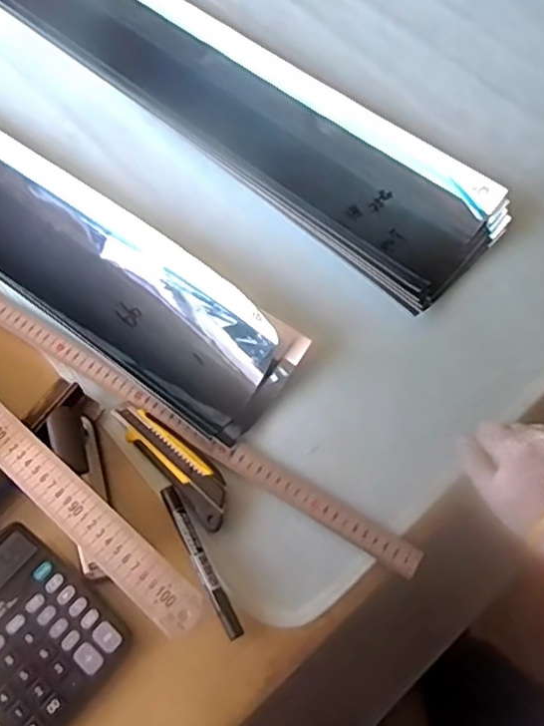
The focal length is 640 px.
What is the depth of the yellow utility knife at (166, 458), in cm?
58.9
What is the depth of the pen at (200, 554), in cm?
55.7
